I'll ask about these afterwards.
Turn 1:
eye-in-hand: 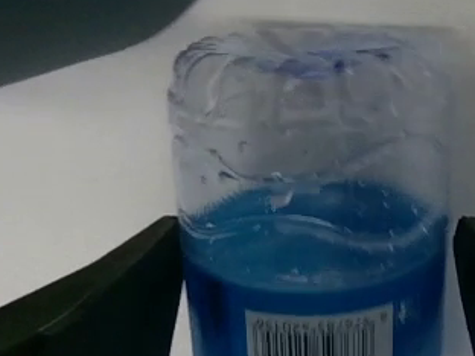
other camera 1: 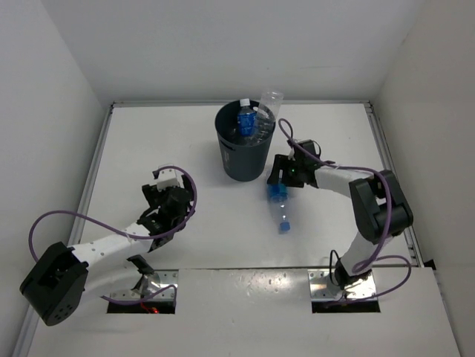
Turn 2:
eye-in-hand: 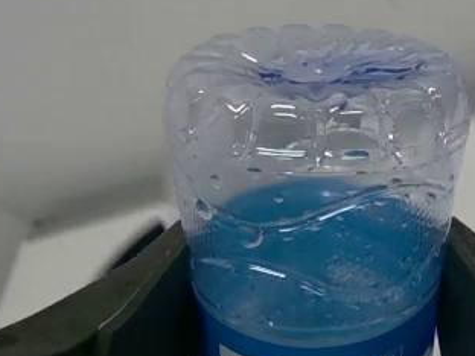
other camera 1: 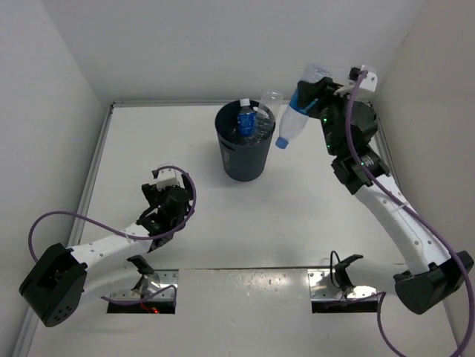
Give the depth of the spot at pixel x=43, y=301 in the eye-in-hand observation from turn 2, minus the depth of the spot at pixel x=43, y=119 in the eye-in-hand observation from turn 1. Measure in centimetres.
65.1 centimetres
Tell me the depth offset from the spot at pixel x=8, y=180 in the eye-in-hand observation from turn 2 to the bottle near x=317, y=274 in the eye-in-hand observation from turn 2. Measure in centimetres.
roughly -89.1 centimetres
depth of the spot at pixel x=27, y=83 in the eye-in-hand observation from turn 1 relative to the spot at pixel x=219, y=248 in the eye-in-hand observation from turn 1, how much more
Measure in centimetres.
roughly 9.8 centimetres
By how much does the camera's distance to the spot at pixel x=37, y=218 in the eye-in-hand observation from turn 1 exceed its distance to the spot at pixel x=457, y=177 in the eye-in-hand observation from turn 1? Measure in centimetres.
roughly 10.0 centimetres
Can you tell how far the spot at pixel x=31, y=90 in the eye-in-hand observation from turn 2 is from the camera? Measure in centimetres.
roughly 80.2 centimetres
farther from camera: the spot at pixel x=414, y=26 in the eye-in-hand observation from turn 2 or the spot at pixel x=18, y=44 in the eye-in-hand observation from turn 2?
the spot at pixel x=18, y=44 in the eye-in-hand observation from turn 2
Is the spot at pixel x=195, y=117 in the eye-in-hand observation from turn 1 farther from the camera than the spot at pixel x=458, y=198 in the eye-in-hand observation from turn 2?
no
